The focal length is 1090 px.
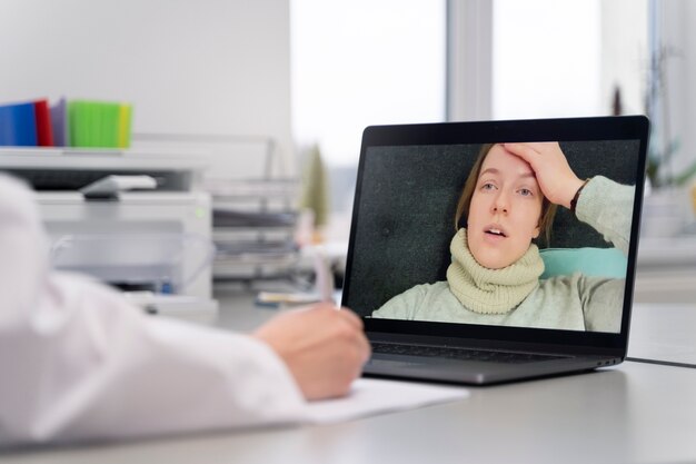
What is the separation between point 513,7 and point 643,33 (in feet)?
1.70

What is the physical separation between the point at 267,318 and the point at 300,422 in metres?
1.03

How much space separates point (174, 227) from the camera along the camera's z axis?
212 cm

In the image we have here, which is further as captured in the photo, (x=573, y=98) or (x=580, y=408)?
(x=573, y=98)

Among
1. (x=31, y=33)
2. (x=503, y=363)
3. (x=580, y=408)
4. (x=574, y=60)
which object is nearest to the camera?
(x=580, y=408)

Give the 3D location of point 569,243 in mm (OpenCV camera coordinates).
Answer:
(205, 10, 1008)

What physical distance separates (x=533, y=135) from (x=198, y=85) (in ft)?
5.45

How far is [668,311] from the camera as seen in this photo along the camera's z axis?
1761mm

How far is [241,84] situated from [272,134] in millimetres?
144

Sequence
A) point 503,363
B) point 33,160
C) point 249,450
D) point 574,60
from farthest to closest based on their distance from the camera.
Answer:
point 574,60, point 33,160, point 503,363, point 249,450

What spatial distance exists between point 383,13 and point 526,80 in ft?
1.71

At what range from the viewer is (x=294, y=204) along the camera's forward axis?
2648 millimetres

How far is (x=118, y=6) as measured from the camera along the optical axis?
2.57 metres

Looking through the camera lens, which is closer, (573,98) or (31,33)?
(31,33)

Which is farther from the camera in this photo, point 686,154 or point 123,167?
point 686,154

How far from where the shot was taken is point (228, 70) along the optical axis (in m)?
2.66

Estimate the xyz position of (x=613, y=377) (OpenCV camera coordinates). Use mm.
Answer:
(233, 128, 958)

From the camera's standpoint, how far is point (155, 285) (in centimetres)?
210

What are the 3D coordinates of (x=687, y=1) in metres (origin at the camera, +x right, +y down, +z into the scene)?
(1.09, -0.74, 3.52)

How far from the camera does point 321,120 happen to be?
3.06m

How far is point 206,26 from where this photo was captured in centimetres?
264

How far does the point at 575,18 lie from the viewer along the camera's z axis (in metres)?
3.34

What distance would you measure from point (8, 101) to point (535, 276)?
175cm
